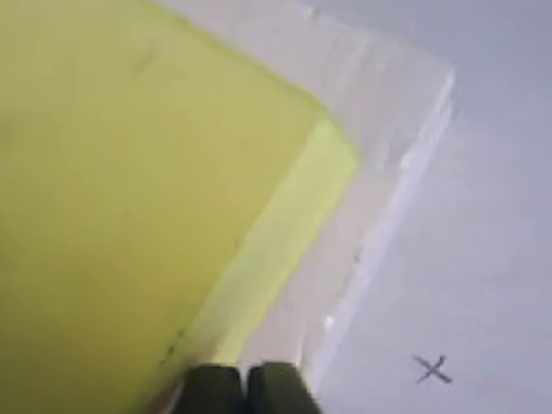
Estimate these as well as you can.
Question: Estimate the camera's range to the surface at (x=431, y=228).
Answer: 0.236 m

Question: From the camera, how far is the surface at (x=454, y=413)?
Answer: 0.235 m

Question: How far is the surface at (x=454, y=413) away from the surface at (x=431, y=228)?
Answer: 0.045 m

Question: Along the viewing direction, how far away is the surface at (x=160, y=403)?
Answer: 0.121 m

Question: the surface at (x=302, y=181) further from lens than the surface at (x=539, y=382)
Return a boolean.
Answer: False

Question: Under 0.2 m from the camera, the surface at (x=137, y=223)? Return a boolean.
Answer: True

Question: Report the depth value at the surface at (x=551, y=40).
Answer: 0.231 m

